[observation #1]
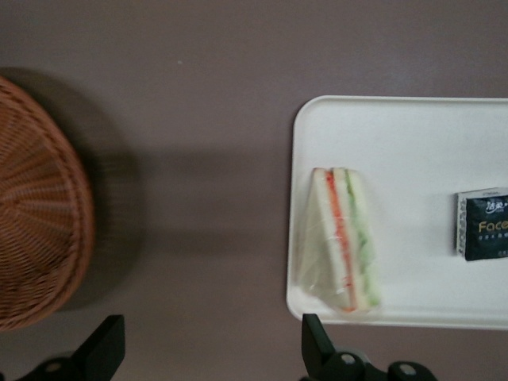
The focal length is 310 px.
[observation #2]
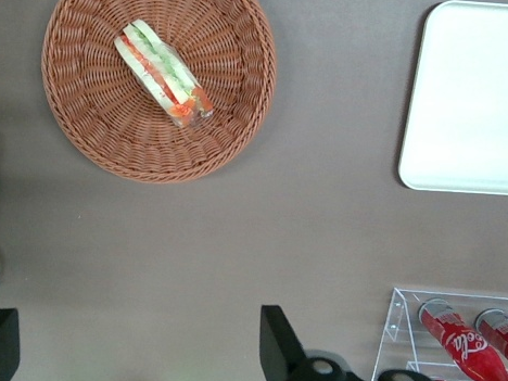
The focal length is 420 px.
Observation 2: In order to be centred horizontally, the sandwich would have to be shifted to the right.
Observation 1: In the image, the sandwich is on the right.
